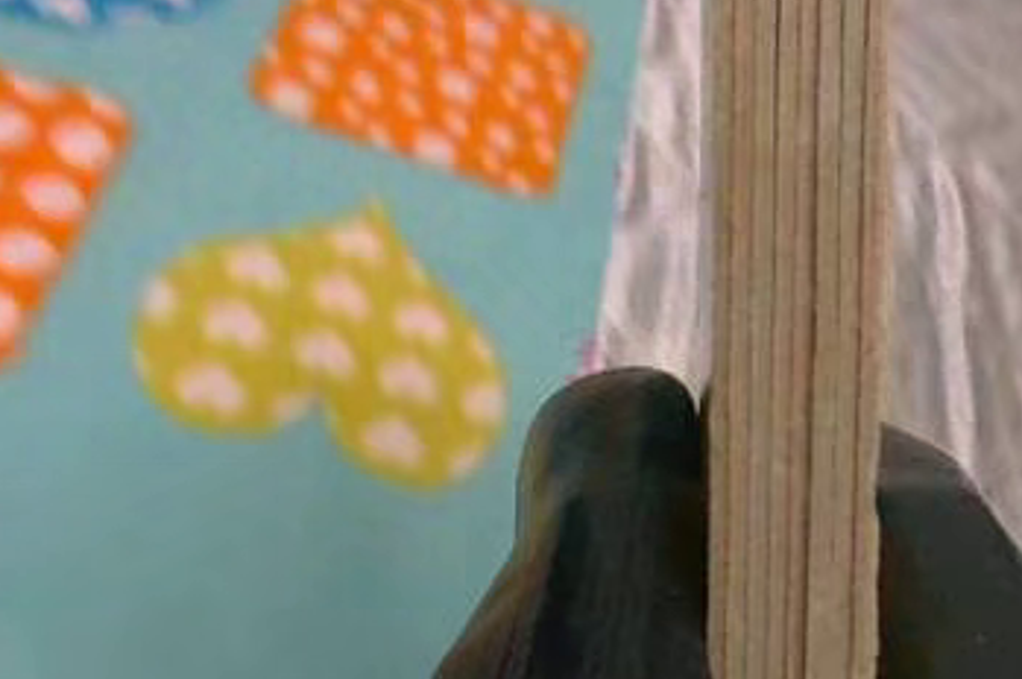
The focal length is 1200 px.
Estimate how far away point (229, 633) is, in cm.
35.3
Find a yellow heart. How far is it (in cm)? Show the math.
Location: (259, 323)
Opposite edges: (154, 281), (502, 375)
Size in pixels = sqrt((502 - 154)^2 + (375 - 281)^2) = 360 px
Actual size: about 12.7 cm
Distance from the camera = focal length * actual size / size in pixels = 1200 * 12.7 / 360 = 42.3 cm
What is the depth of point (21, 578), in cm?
33.7
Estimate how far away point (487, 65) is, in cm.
56.4
